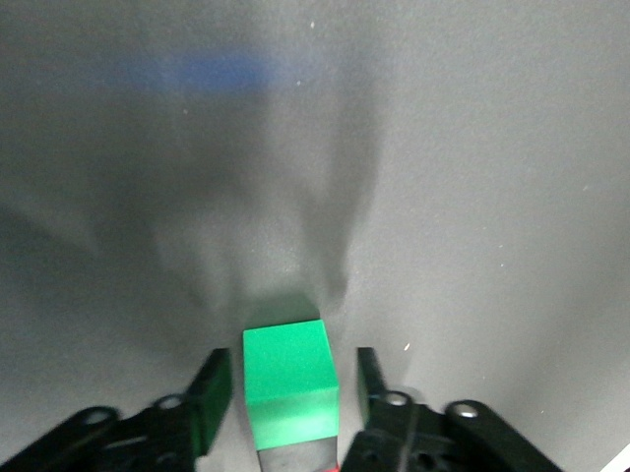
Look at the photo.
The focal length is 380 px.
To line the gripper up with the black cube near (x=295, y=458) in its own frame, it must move three centimetres down.
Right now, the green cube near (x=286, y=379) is three centimetres from the gripper tips.
